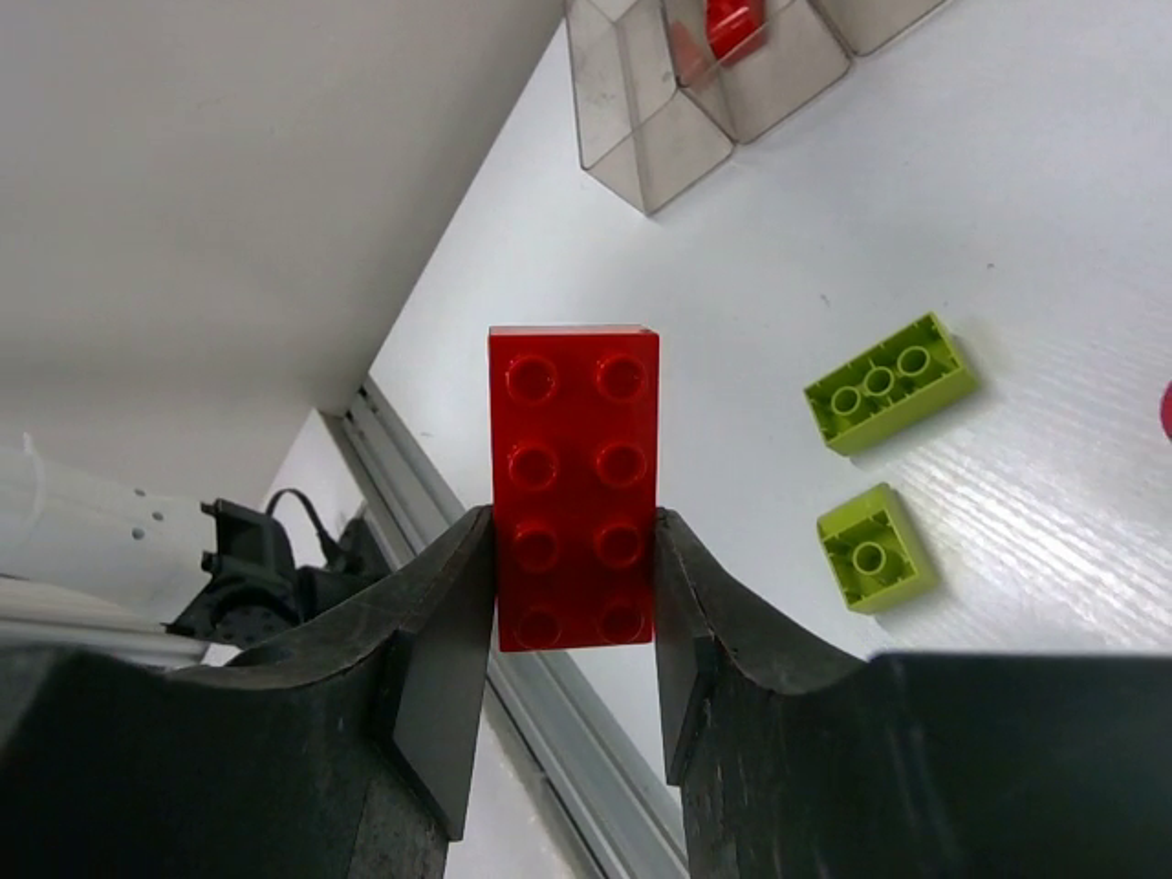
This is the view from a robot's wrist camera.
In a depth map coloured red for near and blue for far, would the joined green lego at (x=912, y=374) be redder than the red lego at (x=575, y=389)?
no
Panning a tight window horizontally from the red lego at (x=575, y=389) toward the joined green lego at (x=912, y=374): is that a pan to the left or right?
right
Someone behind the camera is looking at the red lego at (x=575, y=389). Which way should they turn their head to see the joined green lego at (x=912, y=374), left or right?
right
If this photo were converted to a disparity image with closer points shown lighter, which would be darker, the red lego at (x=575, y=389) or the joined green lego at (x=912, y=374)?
the joined green lego
